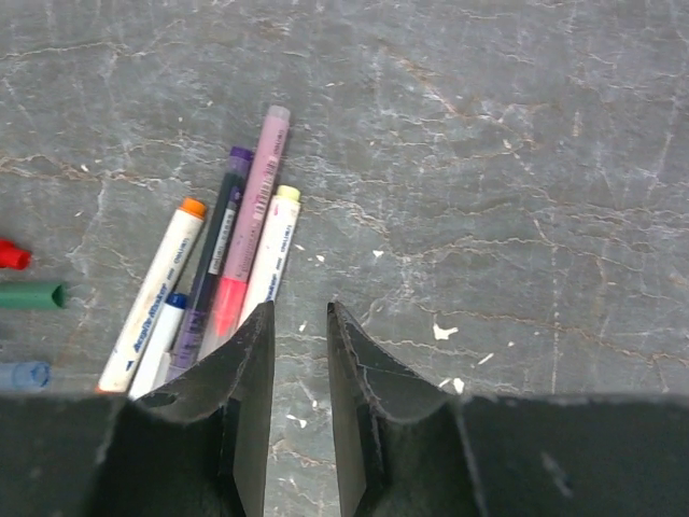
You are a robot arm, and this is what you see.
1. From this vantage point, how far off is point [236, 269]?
Approx. 0.205 m
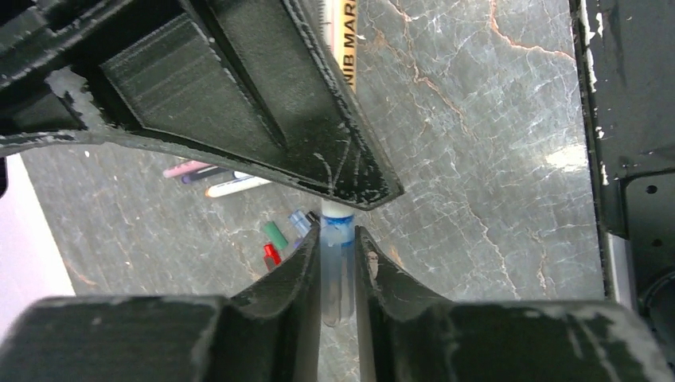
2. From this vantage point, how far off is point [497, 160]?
Approx. 0.277 m
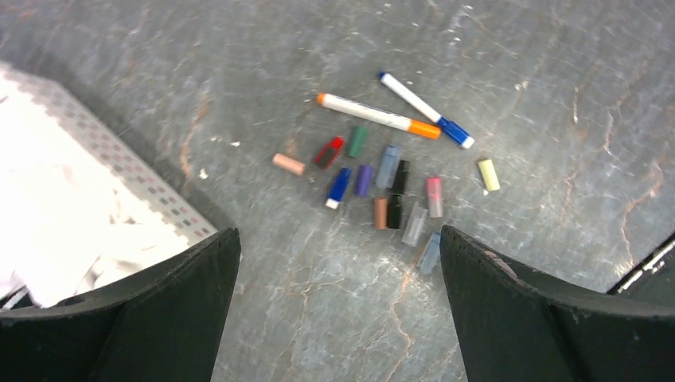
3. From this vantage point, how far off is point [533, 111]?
Approx. 0.333 m
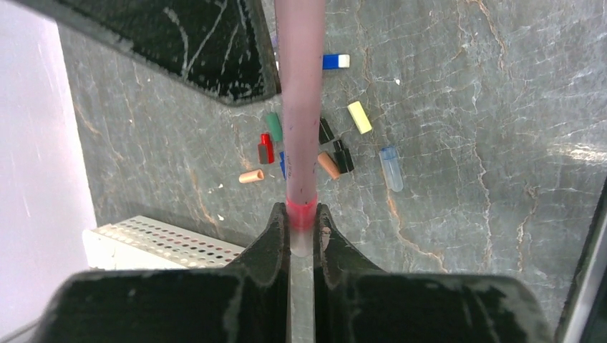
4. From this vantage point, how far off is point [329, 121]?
Approx. 0.316 m
